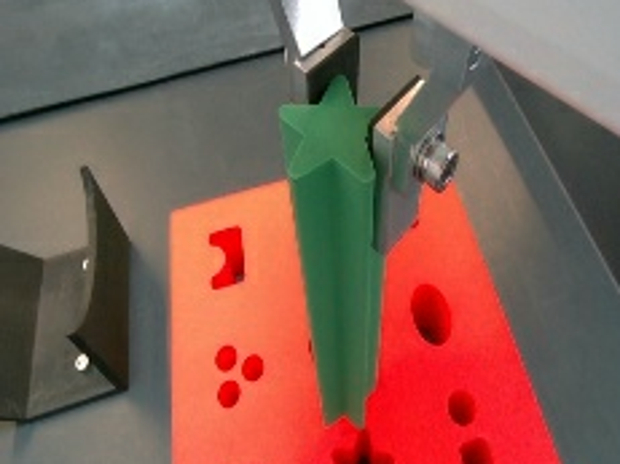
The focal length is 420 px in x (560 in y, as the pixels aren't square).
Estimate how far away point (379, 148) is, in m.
0.120
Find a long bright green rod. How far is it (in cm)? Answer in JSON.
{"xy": [336, 291], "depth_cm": 16.9}
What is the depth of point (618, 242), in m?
0.345
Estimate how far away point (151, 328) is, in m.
0.357
